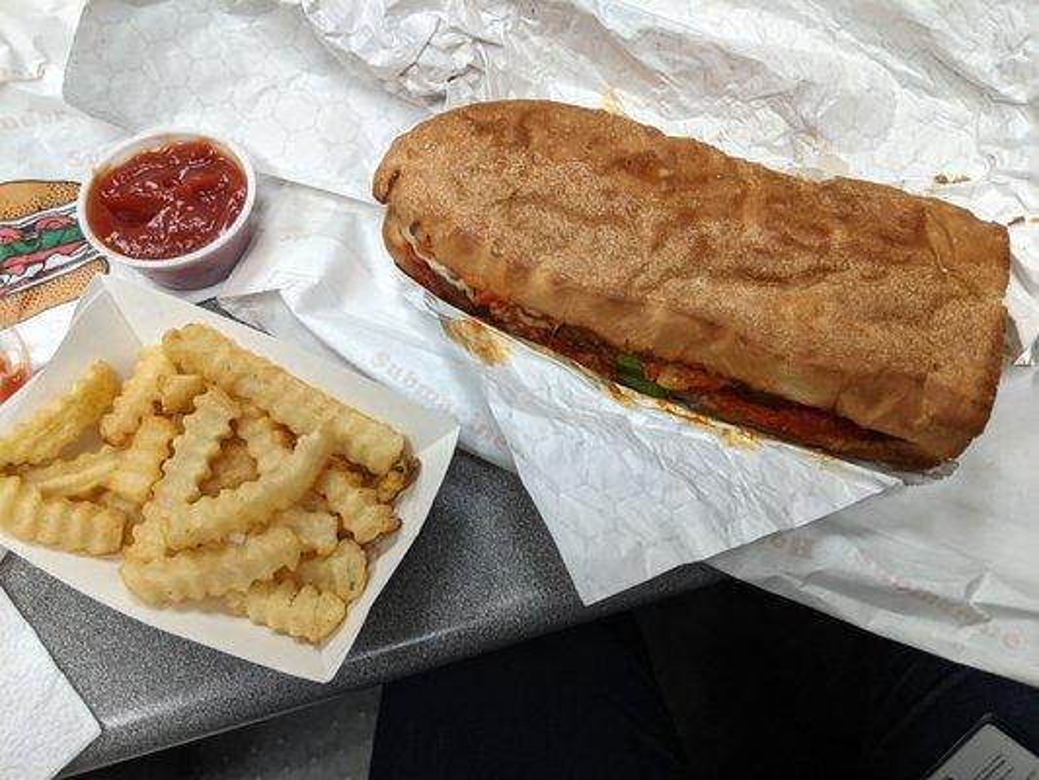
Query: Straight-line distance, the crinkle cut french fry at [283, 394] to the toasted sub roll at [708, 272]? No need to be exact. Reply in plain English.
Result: Around 15 centimetres.
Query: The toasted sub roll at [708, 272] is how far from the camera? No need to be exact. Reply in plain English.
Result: 50 centimetres or so.
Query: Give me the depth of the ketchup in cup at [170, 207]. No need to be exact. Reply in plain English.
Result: Around 54 centimetres.
